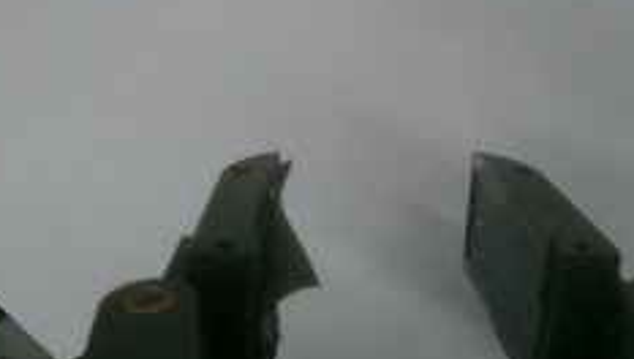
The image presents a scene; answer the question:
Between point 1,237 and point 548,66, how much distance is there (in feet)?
0.500

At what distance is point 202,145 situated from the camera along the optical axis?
155 millimetres

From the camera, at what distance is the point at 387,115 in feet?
0.470

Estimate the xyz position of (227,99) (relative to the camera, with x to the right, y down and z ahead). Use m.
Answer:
(-0.024, -0.021, 0.155)

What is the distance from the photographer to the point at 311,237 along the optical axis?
0.144 m

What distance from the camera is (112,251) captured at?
15.8 centimetres

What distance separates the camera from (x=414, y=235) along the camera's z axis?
137 millimetres

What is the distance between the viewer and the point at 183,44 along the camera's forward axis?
0.529 feet

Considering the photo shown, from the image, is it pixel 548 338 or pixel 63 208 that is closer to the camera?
pixel 548 338

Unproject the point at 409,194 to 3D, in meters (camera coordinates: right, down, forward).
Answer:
(0.022, 0.003, 0.139)

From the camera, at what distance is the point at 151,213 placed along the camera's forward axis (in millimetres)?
156

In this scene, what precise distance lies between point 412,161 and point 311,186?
2.5cm

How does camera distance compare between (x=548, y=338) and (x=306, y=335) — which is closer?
(x=548, y=338)

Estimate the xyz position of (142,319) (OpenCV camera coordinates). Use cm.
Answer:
(-2.0, 1.6, 6.9)

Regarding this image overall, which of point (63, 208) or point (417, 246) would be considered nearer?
point (417, 246)

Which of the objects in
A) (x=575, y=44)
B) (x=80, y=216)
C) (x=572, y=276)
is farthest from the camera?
(x=80, y=216)

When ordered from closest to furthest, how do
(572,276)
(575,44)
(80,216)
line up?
1. (572,276)
2. (575,44)
3. (80,216)

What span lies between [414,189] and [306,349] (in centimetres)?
4.6

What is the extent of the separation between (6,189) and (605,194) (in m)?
0.157

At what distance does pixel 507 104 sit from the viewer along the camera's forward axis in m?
0.136

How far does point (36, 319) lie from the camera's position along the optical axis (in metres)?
0.160

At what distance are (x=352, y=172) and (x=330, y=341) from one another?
0.132 ft

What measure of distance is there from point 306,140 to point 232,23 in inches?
1.56
